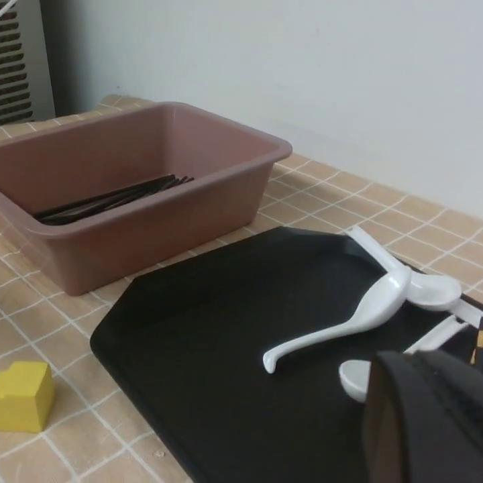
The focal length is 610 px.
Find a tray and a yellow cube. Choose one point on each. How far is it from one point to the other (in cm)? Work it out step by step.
Tray: at (208, 335), depth ≈ 52.4 cm
Yellow cube: at (22, 396), depth ≈ 42.8 cm
Offset in the image plane ≈ 14.1 cm
Depth offset = 52.4 - 42.8 = 9.6 cm
Distance = √(offset in the image plane² + depth offset²) = √(14.1² + 9.6²) = 17.1 cm
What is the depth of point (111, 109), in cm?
106.3
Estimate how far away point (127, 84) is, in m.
1.11
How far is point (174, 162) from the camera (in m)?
0.81
